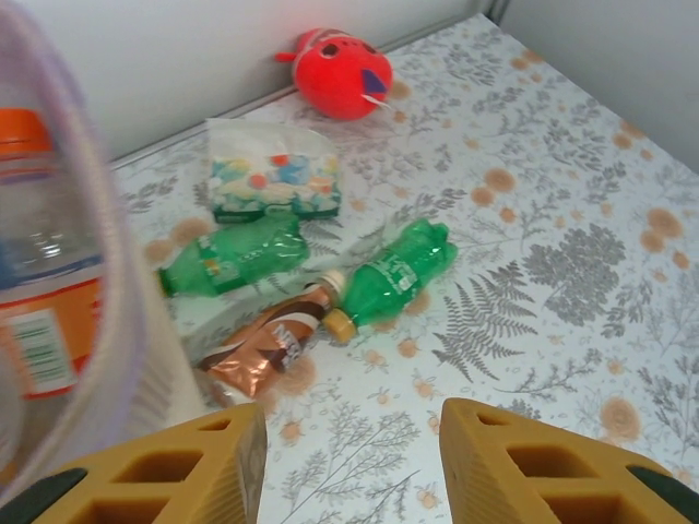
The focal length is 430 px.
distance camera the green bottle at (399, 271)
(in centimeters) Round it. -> 41 cm.
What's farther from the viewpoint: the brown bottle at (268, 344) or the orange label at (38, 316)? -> The brown bottle.
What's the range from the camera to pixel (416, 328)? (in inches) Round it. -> 18 in.
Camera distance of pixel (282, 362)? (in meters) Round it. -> 0.37 m.
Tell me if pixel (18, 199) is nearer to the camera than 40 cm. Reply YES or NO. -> YES.
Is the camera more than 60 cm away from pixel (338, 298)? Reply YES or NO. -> NO.
